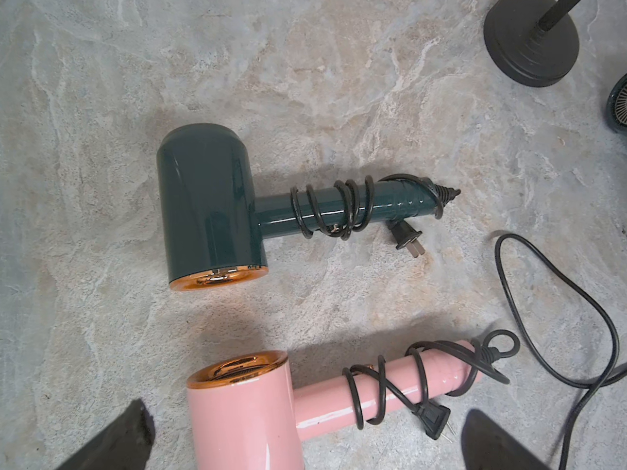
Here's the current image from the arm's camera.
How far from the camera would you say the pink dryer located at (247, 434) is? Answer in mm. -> 201 mm
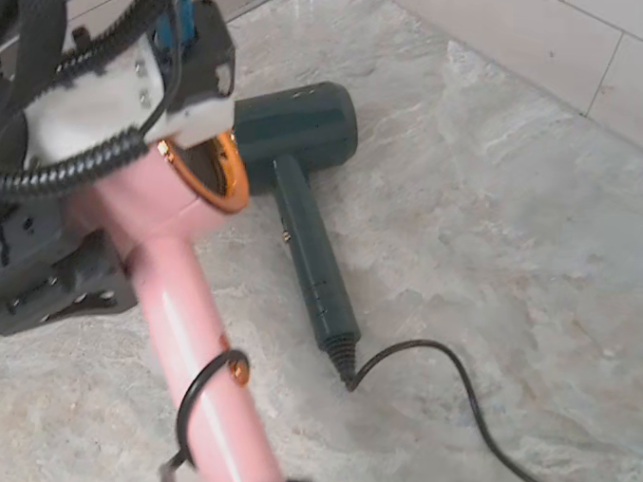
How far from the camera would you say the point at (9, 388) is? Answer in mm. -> 483 mm
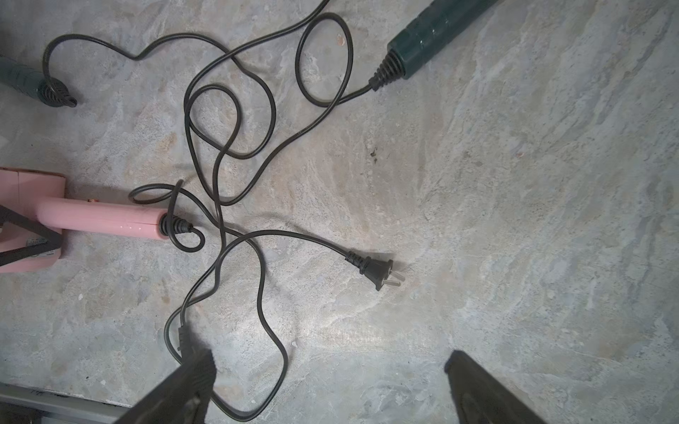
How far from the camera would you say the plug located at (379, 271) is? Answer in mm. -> 227 mm
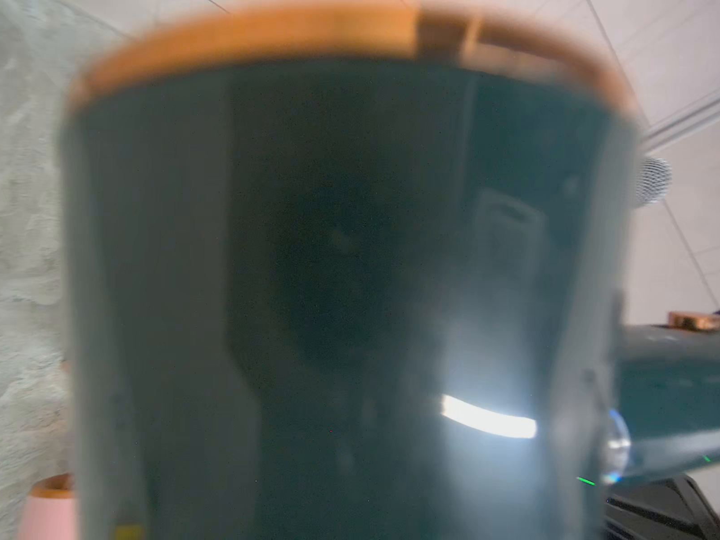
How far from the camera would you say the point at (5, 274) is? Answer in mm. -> 199 mm
